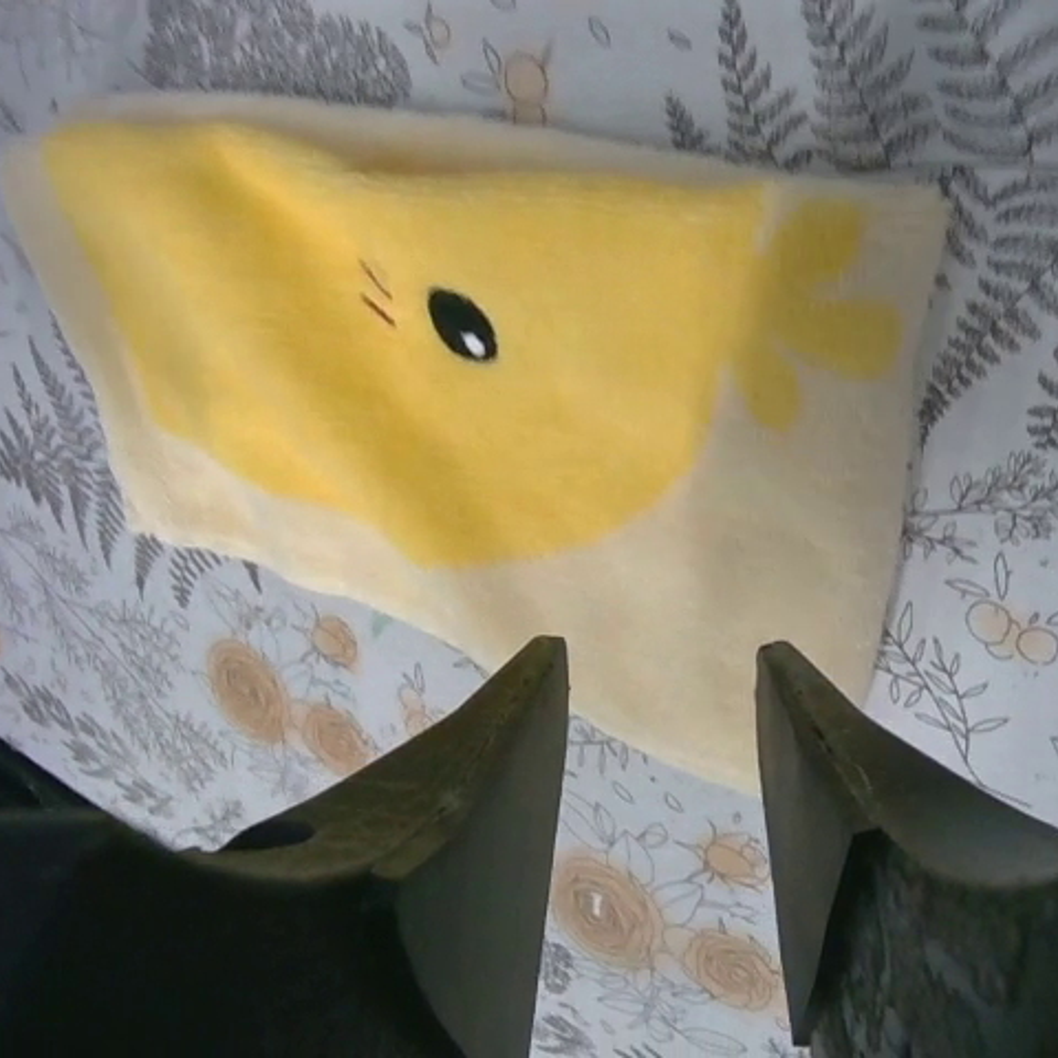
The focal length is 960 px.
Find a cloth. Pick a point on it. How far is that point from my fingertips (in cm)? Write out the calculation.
Where the fingertips would meet: at (660, 652), depth ≈ 14.9 cm
Cloth: at (497, 362), depth ≈ 20.6 cm
Forward = object depth − fingertip depth = 20.6 − 14.9 = 5.7 cm
Right of the fingertips ≈ -3.5 cm
Down from the fingertips ≈ -5.6 cm
Straight-line distance = √(forward² + right² + down²) = √(5.7² + (-3.5)² + (-5.6)²) = 8.7 cm
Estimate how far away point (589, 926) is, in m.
0.287
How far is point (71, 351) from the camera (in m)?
0.311
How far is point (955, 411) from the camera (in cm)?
18.4
